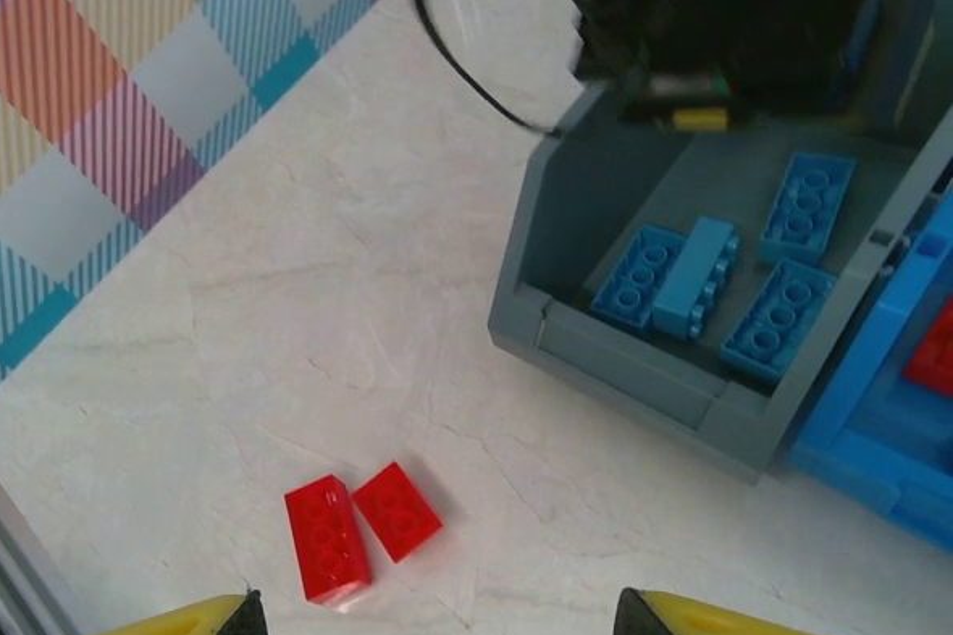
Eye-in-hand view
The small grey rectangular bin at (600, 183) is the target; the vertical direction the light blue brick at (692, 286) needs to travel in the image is up.
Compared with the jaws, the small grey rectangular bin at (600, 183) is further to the right in the image.
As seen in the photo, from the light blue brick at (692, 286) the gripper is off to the left.
